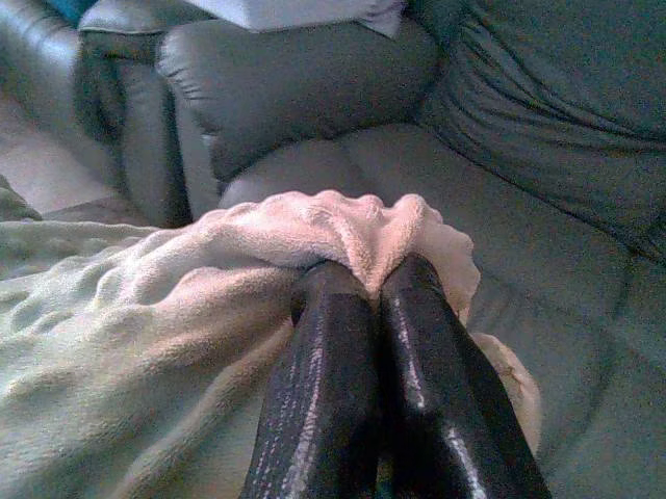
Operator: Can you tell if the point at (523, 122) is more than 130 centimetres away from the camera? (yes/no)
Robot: No
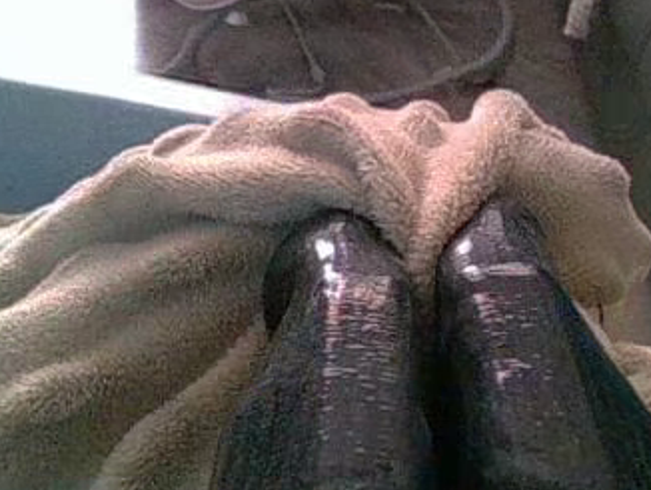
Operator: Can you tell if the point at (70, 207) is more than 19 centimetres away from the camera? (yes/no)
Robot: No
